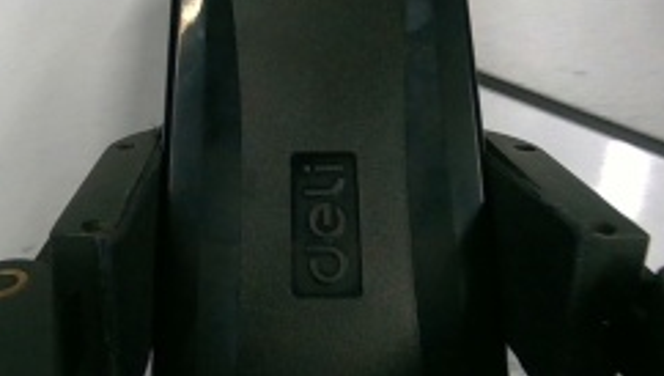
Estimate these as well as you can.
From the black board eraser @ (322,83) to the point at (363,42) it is 1cm.
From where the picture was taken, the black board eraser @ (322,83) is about 8cm away.
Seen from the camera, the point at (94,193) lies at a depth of 7cm.
